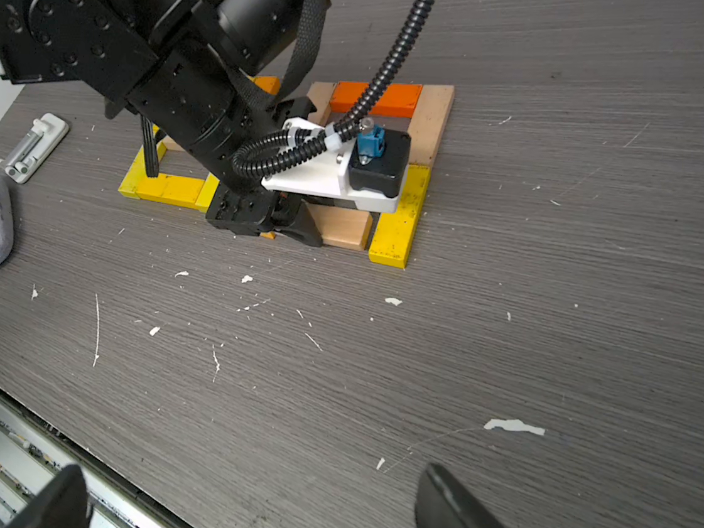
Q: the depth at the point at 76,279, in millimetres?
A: 445
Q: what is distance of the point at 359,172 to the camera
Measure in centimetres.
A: 25.7
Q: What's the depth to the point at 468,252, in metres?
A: 0.362
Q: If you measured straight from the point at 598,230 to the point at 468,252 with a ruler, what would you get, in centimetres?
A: 8.6
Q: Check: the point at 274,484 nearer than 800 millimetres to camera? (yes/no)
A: yes
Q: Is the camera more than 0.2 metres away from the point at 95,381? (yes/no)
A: yes
